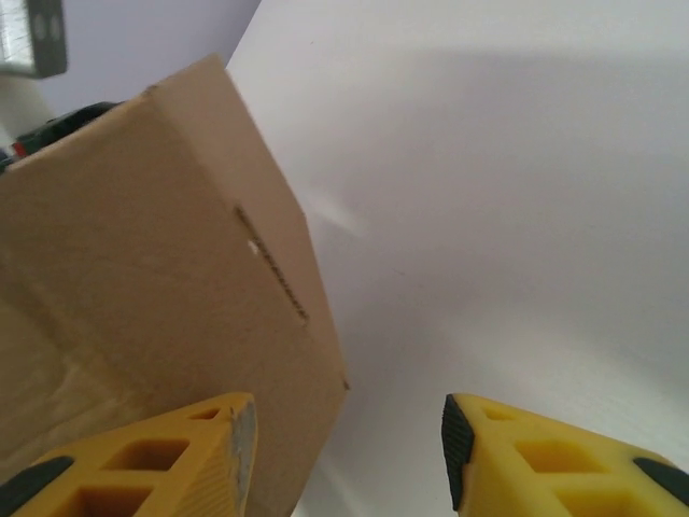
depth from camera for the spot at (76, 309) It's roughly 8.4 cm from the lens.
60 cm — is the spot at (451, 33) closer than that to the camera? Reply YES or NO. YES.
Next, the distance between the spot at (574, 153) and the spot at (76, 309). My estimate is 22.8 cm.
